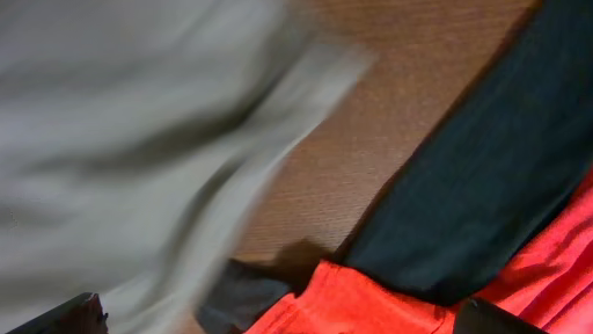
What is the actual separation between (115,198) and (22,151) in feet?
0.261

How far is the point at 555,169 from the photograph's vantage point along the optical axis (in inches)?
11.21

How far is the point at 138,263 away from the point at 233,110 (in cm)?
14.1

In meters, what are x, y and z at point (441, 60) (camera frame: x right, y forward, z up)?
(0.107, 0.285, 0.078)

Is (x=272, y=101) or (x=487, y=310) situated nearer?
(x=487, y=310)

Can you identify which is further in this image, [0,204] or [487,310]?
[0,204]

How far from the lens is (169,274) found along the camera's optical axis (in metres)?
0.289

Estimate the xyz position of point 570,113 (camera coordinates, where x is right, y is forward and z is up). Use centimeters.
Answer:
(20.0, 28.3, 3.9)

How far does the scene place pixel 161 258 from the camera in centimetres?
28.8

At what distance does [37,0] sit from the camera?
269 millimetres

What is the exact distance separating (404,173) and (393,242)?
5.4cm

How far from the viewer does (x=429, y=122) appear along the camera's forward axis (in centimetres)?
28.8

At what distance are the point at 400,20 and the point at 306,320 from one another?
0.761 ft

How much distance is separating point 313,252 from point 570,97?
8.68 inches

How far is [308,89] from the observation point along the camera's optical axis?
0.283 m

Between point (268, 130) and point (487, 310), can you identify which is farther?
point (268, 130)

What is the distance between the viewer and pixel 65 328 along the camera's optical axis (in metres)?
0.074

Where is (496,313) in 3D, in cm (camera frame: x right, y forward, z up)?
(4.3, 8.2, -3.2)

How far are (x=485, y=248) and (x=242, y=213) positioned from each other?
188 millimetres

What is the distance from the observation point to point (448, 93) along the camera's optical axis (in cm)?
28.7

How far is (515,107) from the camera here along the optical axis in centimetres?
28.5
